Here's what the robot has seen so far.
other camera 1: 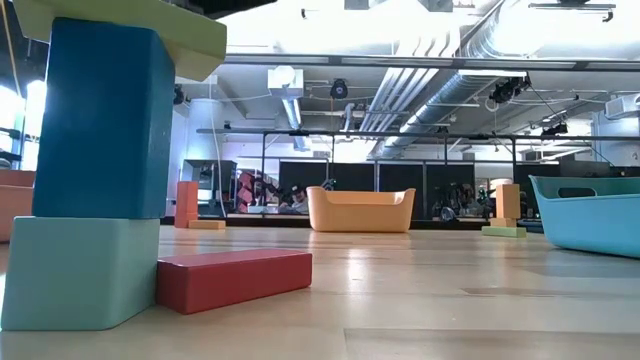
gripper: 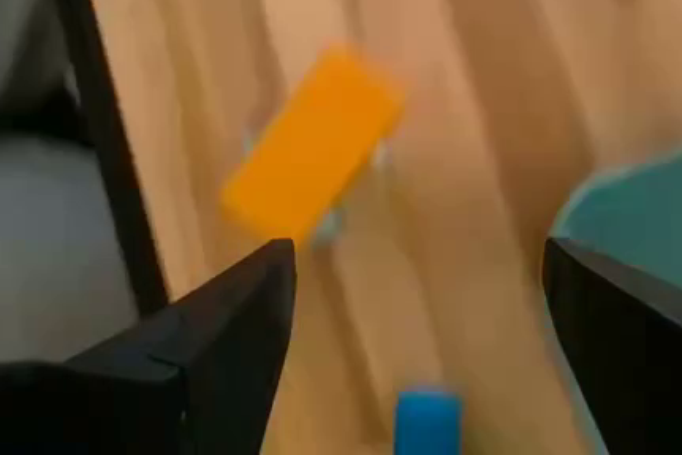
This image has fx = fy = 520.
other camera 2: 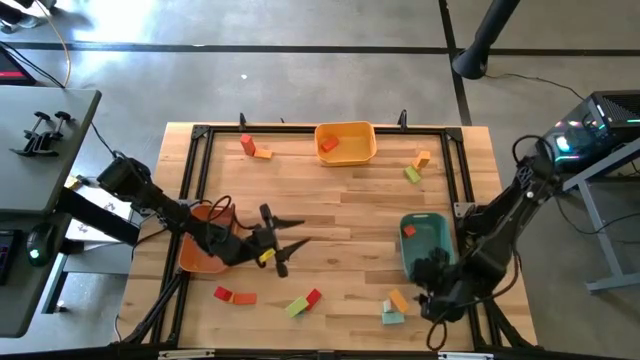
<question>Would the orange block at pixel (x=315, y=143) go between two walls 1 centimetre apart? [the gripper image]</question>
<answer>Nope.</answer>
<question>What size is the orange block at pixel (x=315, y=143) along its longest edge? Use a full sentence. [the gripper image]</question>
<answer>From one end to the other, the orange block at pixel (x=315, y=143) is roughly 6.3 centimetres.</answer>
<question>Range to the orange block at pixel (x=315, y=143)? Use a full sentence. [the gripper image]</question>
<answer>The camera's distance to the orange block at pixel (x=315, y=143) comes out to 15.4 centimetres.</answer>
